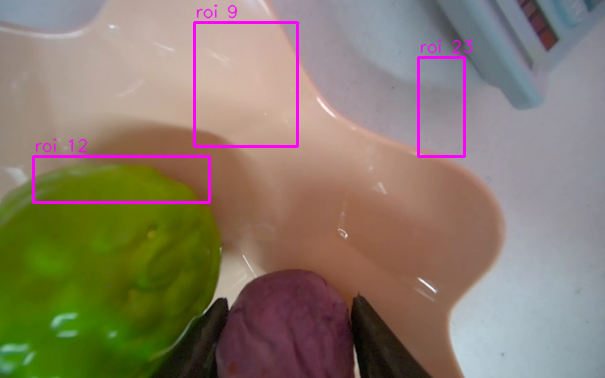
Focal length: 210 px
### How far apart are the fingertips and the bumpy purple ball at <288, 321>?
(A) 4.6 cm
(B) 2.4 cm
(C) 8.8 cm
(B) 2.4 cm

